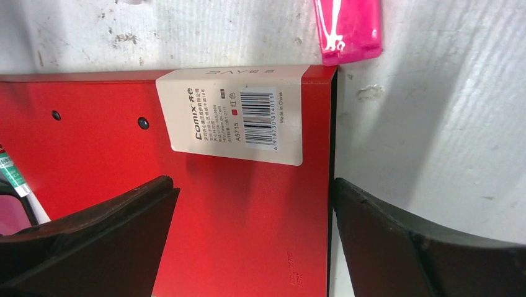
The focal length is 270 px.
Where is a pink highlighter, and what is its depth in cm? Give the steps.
Location: (347, 27)
Edges: (318, 33), (381, 31)
Apparent size = √((381 − 318)² + (33 − 31)²) = 63 px
True size ≈ 2.5 cm
Depth = focal length × true size ÷ apparent size = 270 × 2.5 ÷ 63 = 10.7 cm
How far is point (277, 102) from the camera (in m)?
0.115
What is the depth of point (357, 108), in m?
0.130
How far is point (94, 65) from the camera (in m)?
0.186
